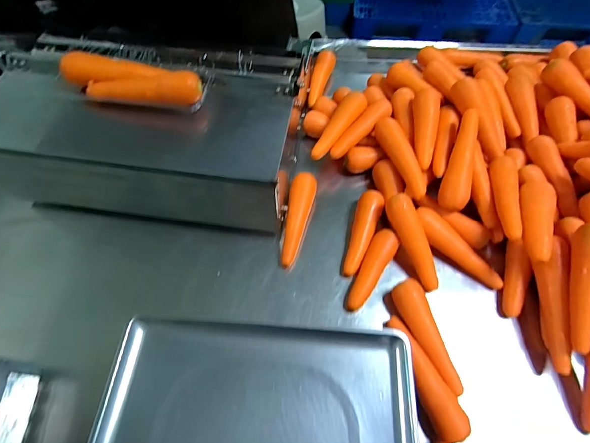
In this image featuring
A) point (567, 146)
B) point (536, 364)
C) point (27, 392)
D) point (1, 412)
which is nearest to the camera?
point (1, 412)

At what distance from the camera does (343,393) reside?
1.230 ft

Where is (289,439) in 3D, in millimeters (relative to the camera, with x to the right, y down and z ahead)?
(-6, 232, 355)

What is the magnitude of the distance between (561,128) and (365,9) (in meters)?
1.87

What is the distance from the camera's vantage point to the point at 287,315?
525 millimetres

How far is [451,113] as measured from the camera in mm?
619

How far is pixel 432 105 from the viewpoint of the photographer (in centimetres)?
60.4

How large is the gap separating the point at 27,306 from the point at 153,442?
37.0cm

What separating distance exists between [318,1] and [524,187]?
6.288ft

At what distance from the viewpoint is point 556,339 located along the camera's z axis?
46.7cm

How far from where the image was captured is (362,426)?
1.186 ft

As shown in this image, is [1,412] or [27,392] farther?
[27,392]

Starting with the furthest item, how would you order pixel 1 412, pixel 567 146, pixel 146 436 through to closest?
pixel 567 146, pixel 1 412, pixel 146 436

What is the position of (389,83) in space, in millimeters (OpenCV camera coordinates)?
(204, -300, 720)

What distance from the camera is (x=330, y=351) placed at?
0.40 metres

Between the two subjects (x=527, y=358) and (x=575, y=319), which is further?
(x=527, y=358)

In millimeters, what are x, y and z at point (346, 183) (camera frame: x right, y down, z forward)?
(106, -78, 679)

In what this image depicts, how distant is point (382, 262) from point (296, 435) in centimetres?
28.1

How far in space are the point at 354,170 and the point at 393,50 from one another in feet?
1.37

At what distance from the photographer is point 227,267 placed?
0.57m

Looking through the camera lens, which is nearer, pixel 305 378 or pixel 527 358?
pixel 305 378

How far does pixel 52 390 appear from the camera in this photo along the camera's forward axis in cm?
48.7

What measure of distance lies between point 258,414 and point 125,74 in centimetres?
49.0
